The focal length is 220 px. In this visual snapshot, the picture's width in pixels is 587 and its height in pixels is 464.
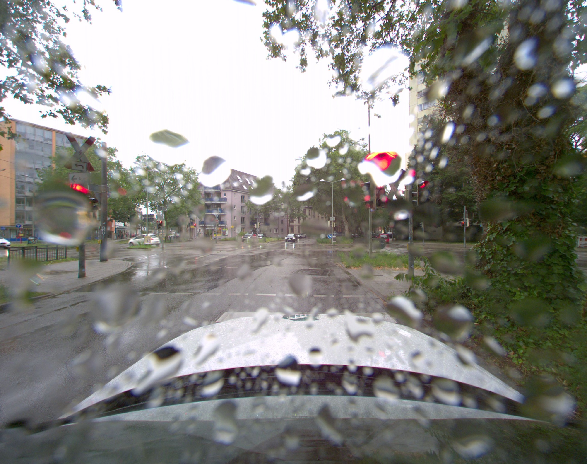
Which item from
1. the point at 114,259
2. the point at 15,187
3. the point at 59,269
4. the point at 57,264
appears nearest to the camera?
the point at 59,269

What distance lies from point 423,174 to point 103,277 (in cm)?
1122

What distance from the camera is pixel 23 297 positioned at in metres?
5.07

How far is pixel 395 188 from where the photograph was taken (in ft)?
23.1

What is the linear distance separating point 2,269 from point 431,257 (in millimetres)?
17513

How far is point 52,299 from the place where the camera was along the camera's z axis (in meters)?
5.32

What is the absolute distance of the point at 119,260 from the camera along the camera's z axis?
43.5 ft

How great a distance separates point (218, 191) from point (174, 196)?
18.7 meters

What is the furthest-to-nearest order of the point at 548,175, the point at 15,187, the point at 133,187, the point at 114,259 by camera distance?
1. the point at 15,187
2. the point at 133,187
3. the point at 548,175
4. the point at 114,259

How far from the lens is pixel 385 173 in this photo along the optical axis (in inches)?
277

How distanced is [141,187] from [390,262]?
34744 millimetres

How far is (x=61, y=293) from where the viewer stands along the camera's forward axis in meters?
5.65

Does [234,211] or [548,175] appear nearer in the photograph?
[548,175]

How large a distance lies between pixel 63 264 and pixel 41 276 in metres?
4.49

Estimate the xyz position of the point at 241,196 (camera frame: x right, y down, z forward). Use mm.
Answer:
(-14434, -8712, 56385)

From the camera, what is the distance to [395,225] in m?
41.0

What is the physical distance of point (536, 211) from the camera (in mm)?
25753

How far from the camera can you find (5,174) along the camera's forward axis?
140 ft

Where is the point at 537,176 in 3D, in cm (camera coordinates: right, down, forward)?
(2486, -556, 2279)

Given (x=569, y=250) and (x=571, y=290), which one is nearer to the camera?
(x=571, y=290)

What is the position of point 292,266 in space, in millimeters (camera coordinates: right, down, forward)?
(-224, 1528, 9552)

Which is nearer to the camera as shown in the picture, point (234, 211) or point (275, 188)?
point (234, 211)

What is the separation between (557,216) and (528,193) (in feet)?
18.8
